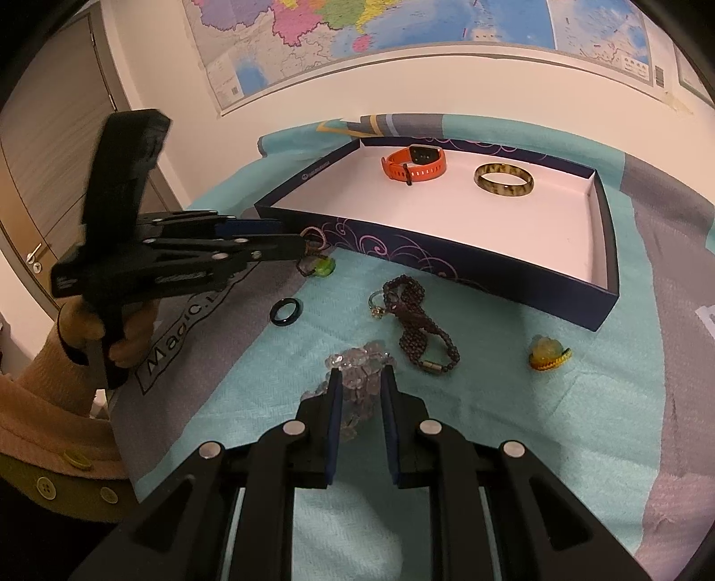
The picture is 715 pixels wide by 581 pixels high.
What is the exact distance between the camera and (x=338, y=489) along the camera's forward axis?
0.341 feet

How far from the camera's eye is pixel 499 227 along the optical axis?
0.186m

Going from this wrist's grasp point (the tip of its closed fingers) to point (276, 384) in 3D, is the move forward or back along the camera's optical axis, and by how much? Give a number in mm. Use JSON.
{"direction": "forward", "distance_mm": 19}

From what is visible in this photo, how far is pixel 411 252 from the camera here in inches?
6.65

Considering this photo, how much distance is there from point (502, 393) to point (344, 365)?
7.9 centimetres

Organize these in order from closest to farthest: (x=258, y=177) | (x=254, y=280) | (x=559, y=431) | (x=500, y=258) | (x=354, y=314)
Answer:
(x=559, y=431) → (x=500, y=258) → (x=354, y=314) → (x=254, y=280) → (x=258, y=177)

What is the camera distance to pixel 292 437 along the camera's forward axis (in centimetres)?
7.5

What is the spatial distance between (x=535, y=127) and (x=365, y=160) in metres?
0.235

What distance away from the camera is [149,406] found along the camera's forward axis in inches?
6.14

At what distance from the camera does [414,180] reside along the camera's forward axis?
255 mm

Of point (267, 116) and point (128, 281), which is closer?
point (128, 281)

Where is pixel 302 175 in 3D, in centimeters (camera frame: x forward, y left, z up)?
(27.9, 6.4, 15.1)

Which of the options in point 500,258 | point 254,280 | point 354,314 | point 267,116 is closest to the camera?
point 500,258

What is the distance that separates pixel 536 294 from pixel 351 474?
13.3cm

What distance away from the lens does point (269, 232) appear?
0.695 feet

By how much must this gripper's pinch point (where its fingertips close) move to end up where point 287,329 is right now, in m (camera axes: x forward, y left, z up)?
(0.045, 0.048, 0.024)

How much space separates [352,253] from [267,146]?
19.71 inches

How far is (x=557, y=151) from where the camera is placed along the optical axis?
23.0 cm

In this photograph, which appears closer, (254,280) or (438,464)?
(438,464)

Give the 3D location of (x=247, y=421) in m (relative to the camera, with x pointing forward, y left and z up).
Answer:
(0.136, 0.063, -0.063)

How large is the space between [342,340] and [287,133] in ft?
1.704

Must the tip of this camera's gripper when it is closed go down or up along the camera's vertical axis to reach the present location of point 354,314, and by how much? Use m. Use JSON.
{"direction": "up", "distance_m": 0.033}

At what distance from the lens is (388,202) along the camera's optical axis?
0.241 metres

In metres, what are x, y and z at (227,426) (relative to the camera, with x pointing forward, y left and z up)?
(0.136, 0.077, -0.068)

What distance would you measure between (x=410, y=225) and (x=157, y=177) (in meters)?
1.436

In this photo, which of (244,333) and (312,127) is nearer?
(244,333)

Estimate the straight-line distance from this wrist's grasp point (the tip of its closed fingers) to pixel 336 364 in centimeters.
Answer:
1.6
